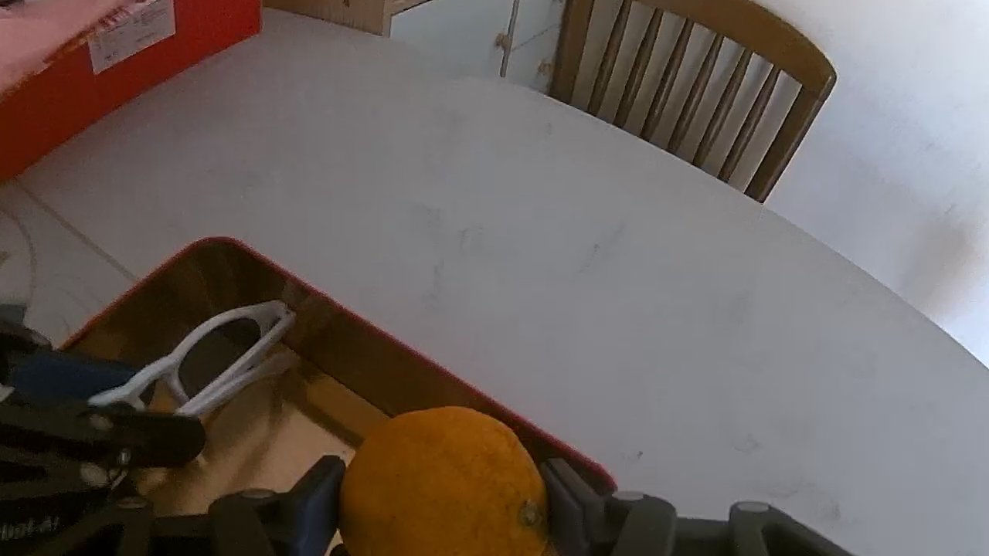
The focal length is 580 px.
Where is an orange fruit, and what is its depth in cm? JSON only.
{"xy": [442, 514], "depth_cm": 11.4}
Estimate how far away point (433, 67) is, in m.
0.440
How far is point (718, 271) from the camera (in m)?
0.327
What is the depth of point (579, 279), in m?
0.307
